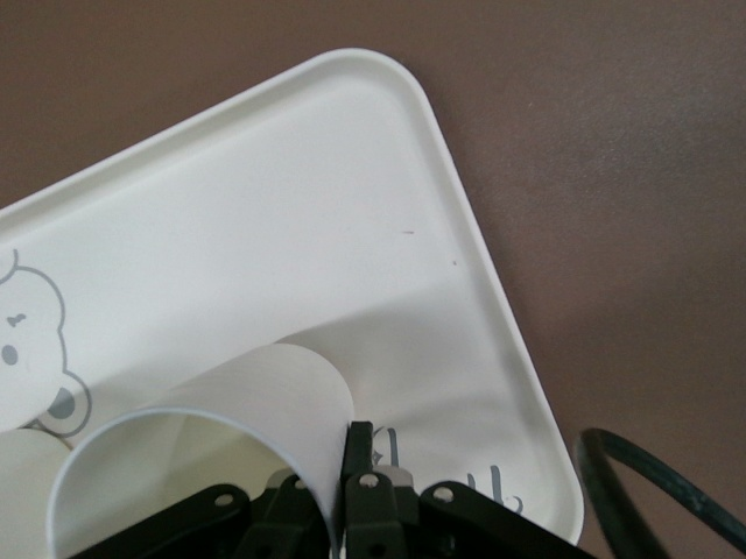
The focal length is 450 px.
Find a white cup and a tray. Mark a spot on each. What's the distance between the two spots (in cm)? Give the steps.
White cup: pixel (271, 410), depth ~ 11.6 cm
Tray: pixel (298, 214), depth ~ 18.9 cm
Offset in the image plane ~ 6.2 cm
Depth offset = 18.9 - 11.6 = 7.3 cm
Straight-line distance = sqrt(offset in the image plane**2 + depth offset**2) = sqrt(6.2**2 + 7.3**2) = 9.6 cm
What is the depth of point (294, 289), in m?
0.191
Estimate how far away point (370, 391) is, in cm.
19.0
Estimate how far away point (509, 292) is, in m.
0.183
